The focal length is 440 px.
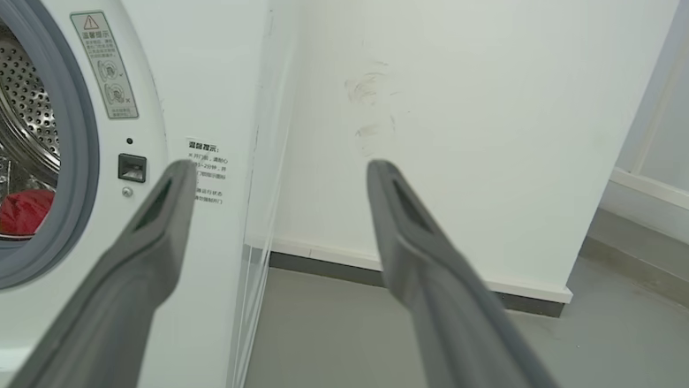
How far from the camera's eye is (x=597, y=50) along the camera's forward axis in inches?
35.67

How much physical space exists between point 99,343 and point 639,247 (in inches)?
64.27

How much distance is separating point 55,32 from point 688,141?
1703 mm

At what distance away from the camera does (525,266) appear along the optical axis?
1093 mm

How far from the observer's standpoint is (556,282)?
1.11 meters

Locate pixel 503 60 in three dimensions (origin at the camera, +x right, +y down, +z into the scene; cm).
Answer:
(32.0, -27.3, 91.4)

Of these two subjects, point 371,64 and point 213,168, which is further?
point 371,64

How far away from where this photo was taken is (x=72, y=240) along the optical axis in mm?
362

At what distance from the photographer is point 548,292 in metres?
1.09

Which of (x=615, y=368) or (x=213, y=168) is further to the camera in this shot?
(x=615, y=368)

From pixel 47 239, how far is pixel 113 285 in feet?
1.19

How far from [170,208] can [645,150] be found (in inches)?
67.47

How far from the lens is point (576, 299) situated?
3.998ft

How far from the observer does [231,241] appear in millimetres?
342

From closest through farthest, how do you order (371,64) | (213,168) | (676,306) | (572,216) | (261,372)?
(213,168) → (261,372) → (371,64) → (572,216) → (676,306)

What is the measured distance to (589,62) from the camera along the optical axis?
91.4cm

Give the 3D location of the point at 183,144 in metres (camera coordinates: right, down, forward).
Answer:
(-0.119, -0.036, 0.306)

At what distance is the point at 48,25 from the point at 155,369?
1.035ft

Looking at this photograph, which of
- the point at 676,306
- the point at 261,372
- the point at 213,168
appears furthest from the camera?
the point at 676,306

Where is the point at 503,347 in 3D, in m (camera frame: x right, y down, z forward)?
(0.024, 0.023, 0.072)

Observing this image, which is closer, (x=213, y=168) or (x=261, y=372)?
(x=213, y=168)

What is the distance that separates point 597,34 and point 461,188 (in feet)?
1.32

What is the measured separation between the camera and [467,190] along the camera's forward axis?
3.354 feet
